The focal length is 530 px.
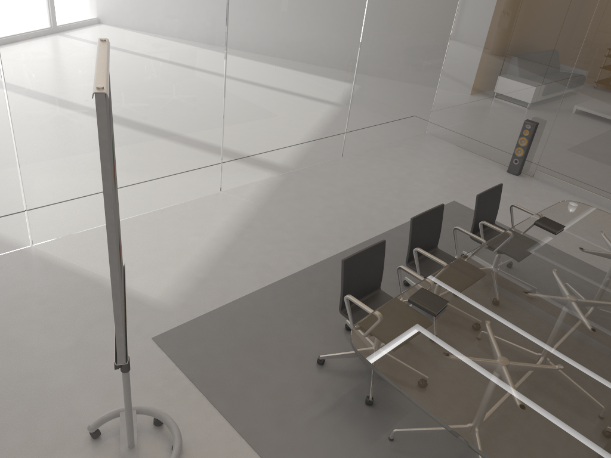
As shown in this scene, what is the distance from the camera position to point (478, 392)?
8.33 ft

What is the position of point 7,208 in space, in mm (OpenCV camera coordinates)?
(-2284, -158, 4054)

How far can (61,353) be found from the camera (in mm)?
3388

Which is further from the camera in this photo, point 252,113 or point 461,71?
point 461,71

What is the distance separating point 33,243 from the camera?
14.2 feet

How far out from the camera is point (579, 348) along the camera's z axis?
9.55 feet

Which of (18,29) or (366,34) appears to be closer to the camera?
(18,29)

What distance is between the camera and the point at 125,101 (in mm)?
4333

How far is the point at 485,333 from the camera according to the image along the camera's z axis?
115 inches

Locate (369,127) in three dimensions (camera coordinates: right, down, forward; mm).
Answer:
(831, -1310, 6854)

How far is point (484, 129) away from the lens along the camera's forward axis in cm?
720

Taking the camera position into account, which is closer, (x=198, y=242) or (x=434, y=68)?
(x=198, y=242)

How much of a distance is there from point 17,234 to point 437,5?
548 cm

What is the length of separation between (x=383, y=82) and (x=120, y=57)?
138 inches

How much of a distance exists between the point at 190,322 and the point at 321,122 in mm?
3217

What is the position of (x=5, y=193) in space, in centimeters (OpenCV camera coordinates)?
(-226, -27, 400)

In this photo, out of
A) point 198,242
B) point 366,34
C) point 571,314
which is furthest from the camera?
point 366,34

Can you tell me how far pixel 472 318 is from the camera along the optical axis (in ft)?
9.94

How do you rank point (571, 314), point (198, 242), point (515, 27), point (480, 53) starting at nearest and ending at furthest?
point (571, 314) → point (198, 242) → point (515, 27) → point (480, 53)

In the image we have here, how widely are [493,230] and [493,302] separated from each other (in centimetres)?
156

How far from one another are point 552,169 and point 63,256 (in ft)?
18.7

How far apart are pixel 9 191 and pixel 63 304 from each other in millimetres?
1000

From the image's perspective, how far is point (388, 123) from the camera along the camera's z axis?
7.10 m
